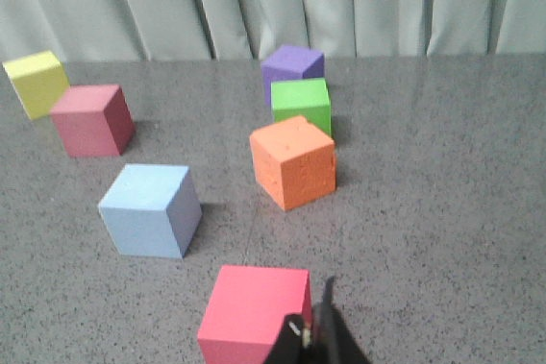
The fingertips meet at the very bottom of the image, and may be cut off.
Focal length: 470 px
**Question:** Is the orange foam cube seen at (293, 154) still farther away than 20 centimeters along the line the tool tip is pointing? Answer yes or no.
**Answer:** Yes

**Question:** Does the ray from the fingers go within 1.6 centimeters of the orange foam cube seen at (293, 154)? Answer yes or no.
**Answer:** No

